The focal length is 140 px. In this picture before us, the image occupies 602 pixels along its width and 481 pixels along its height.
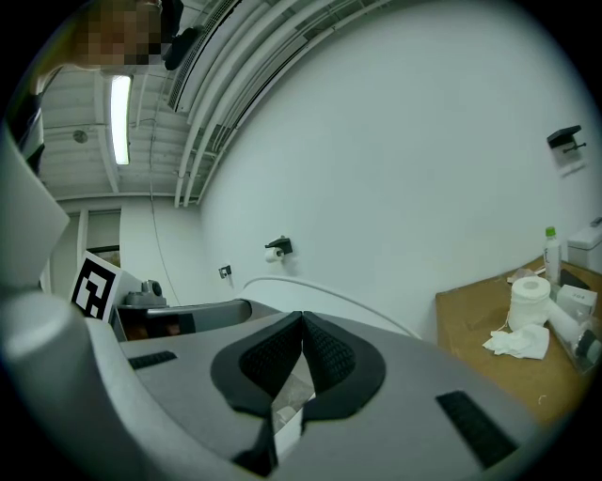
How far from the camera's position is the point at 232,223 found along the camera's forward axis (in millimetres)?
1457

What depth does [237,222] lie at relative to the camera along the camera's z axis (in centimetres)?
138.4

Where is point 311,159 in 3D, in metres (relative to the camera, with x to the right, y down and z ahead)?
(0.054, -0.484, 0.766)

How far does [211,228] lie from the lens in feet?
6.491

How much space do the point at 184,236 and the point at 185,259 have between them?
0.436 m

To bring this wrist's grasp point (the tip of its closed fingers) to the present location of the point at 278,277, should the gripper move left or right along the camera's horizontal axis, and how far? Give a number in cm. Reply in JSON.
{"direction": "left", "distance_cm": 17.0}

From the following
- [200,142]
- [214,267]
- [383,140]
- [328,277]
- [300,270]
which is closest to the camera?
[383,140]

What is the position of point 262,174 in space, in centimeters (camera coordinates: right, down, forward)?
(-32.1, -54.3, 106.3)

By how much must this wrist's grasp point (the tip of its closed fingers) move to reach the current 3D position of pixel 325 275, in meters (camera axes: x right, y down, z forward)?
(0.137, 0.141, 0.666)

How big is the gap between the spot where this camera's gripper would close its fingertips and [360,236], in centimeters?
60.2

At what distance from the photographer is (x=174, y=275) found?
1.853m

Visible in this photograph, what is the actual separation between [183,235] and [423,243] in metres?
3.126

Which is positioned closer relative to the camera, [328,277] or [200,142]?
[328,277]

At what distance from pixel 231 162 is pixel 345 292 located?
5.739ft

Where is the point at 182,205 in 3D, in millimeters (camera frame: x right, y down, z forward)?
(-2335, -697, 2213)

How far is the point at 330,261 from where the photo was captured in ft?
2.451

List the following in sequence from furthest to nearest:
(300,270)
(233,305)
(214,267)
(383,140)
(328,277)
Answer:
(214,267)
(300,270)
(328,277)
(383,140)
(233,305)

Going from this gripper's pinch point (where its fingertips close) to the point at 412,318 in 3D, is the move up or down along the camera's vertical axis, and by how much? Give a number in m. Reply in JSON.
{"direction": "down", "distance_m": 0.290}

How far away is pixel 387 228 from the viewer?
0.556m

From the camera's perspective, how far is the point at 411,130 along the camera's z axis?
1.395 feet

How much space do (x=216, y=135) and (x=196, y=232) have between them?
1.778 metres

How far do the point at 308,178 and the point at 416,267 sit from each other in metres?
0.715

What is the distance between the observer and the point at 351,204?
65.0 centimetres

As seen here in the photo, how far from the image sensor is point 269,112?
3.223 feet

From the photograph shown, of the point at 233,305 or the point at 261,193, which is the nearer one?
the point at 233,305

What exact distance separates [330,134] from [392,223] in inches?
22.78
